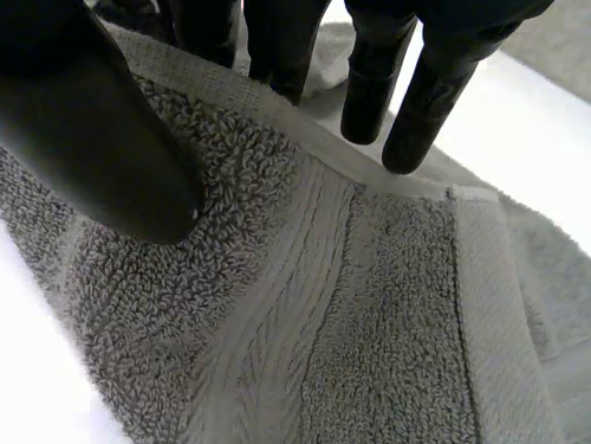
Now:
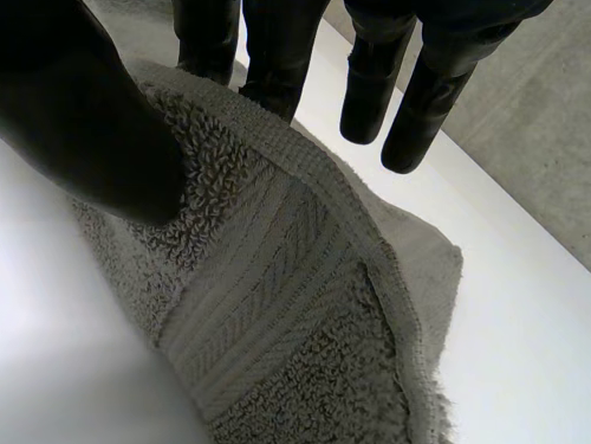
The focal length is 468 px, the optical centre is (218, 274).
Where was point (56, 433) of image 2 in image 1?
out of view
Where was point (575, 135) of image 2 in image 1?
out of view
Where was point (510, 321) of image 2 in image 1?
out of view
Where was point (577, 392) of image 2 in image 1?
out of view
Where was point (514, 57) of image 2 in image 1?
out of view
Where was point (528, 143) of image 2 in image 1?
out of view
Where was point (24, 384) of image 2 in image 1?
out of view
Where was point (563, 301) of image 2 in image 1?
out of view
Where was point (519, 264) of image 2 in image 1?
out of view
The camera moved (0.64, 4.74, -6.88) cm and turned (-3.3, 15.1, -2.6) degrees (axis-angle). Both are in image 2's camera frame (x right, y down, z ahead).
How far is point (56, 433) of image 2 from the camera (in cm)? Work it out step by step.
Same point in image 1: out of view, so can't triangulate
Depth: about 26.0 cm
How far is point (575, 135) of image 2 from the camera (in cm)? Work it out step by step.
Same point in image 1: out of view, so can't triangulate
Depth: about 58.9 cm
